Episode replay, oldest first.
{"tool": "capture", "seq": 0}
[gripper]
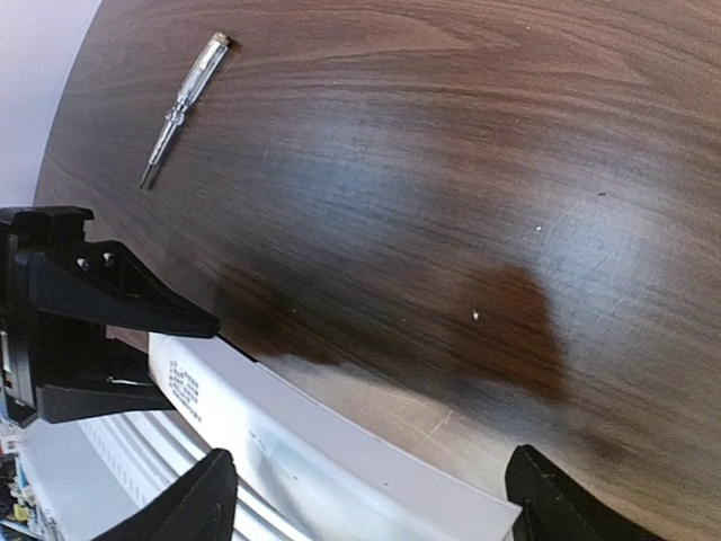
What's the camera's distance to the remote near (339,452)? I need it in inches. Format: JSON {"value_in": 3}
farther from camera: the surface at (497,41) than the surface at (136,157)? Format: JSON {"value": false}
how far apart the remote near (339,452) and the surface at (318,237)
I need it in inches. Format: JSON {"value_in": 5}
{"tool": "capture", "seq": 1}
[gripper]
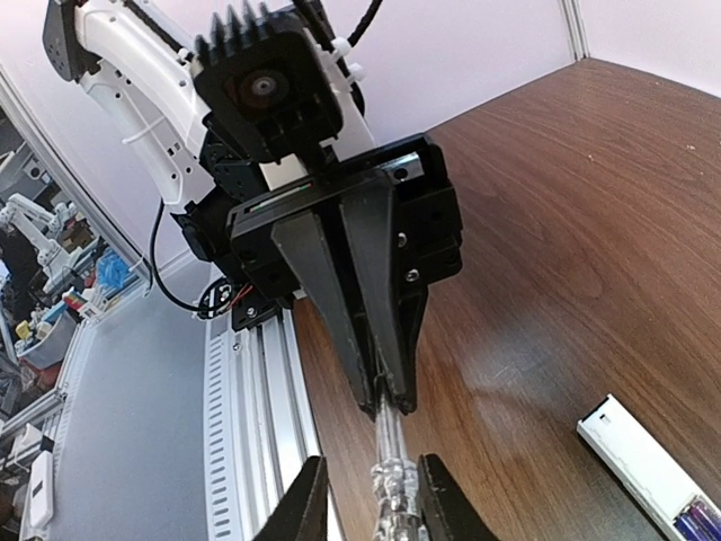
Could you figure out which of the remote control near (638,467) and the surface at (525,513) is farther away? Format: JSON {"value": "surface at (525,513)"}
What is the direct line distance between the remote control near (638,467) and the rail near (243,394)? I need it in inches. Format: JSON {"value_in": 14}
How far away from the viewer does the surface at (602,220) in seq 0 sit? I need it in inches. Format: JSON {"value_in": 5}
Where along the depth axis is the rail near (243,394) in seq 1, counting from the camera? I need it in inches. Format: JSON {"value_in": 15}
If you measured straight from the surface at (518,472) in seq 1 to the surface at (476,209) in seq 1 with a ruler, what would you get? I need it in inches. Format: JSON {"value_in": 11}
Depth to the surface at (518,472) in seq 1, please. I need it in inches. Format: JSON {"value_in": 9}
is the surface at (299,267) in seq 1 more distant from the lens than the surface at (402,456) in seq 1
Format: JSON {"value": true}
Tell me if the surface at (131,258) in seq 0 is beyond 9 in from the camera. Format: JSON {"value": false}
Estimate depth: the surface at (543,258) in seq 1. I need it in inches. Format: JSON {"value_in": 13}
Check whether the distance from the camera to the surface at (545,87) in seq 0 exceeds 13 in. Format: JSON {"value": false}
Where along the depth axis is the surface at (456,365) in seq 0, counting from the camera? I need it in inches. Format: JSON {"value_in": 6}
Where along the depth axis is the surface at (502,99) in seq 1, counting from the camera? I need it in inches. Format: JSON {"value_in": 24}
